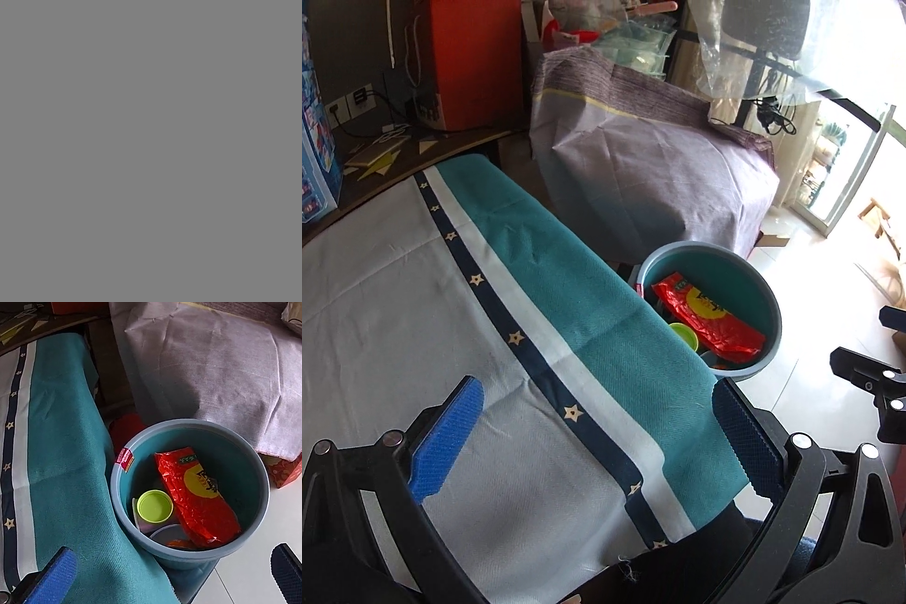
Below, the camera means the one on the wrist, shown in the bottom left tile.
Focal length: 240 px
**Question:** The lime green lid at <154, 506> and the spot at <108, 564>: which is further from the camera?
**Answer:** lime green lid at <154, 506>

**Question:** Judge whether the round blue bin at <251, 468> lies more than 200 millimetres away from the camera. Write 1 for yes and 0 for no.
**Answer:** 1

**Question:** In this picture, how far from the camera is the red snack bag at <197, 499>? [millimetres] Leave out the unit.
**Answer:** 374

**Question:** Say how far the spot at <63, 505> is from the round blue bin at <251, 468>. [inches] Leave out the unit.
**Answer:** 11.2

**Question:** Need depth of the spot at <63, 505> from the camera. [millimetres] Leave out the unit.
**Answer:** 268

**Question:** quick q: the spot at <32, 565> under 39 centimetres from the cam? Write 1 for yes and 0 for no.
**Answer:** 1

